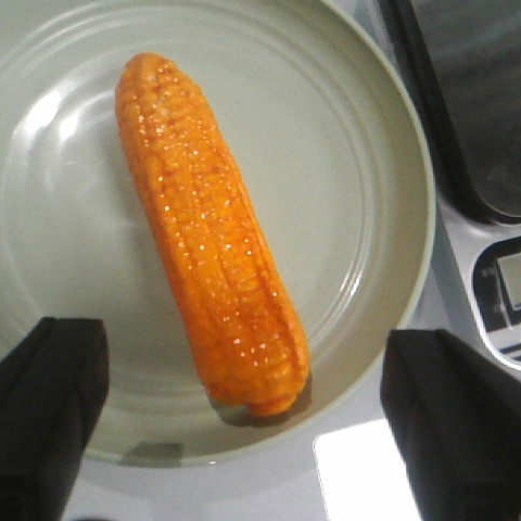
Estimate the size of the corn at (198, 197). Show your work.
Actual span ≈ 13.6 cm
Endpoints: (150, 54), (272, 414)
Span in the image = √((272 - 150)² + (414 - 54)²) = 380 px
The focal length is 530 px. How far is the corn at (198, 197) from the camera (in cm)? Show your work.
Depth = focal length × actual span / span in the image = 530 × 13.6 / 380 = 19.0 cm
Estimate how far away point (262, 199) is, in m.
0.226
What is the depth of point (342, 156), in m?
0.234
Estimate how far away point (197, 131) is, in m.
0.189
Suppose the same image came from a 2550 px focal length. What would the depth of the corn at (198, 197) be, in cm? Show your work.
Depth = focal length × actual span / span in the image = 2550 × 13.6 / 380 = 91.3 cm
